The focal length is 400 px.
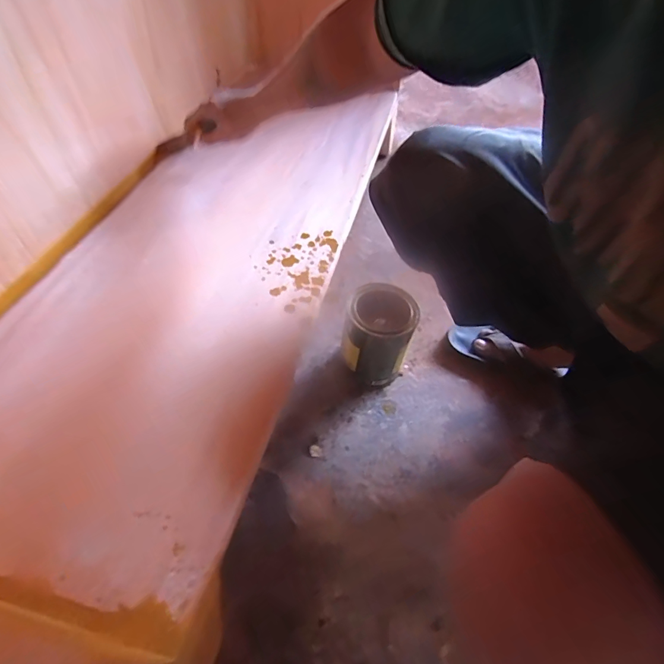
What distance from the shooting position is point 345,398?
0.63 metres

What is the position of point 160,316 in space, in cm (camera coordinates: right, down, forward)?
(-21.8, -2.0, 50.7)

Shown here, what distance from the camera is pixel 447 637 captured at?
45.6cm

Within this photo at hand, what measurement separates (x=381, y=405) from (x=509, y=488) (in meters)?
0.21

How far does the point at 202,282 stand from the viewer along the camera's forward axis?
0.56 metres

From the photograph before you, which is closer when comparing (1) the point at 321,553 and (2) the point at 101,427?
(2) the point at 101,427

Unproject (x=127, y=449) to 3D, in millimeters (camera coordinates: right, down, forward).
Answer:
(-206, 119, 404)

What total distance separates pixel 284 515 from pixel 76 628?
9.86 inches

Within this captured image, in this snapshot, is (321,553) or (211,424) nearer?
(211,424)

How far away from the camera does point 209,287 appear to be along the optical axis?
1.798 feet

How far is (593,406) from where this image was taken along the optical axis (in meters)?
0.32

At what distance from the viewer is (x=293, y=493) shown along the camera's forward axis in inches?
21.23

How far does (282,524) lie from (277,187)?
54.5cm

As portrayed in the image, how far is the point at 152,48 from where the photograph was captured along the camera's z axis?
697 millimetres

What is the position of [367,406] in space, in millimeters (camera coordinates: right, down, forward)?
(56, 117, 626)

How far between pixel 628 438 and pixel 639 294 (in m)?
0.11

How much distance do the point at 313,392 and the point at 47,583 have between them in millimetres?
385

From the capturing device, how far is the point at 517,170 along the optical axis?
0.37 meters

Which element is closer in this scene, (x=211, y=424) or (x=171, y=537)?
(x=171, y=537)

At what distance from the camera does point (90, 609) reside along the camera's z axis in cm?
32.0

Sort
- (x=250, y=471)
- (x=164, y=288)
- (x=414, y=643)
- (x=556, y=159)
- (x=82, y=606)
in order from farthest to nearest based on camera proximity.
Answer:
(x=164, y=288)
(x=414, y=643)
(x=250, y=471)
(x=82, y=606)
(x=556, y=159)

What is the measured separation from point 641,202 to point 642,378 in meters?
0.16

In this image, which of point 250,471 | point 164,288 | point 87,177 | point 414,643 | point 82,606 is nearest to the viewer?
point 82,606
